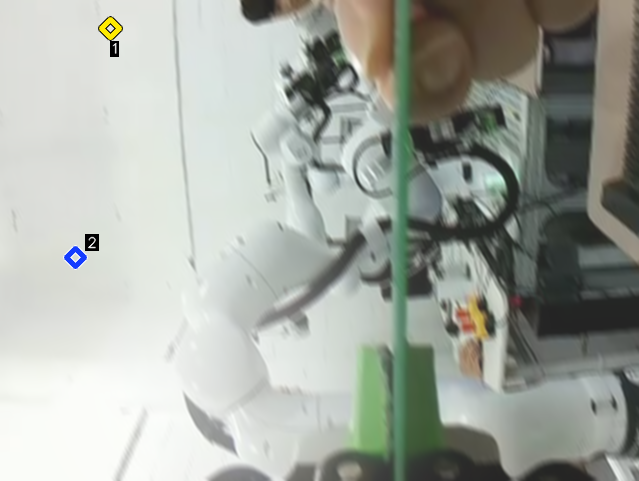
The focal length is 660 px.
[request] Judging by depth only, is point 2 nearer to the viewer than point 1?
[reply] no
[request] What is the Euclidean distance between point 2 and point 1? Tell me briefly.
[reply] Close to 210 cm.
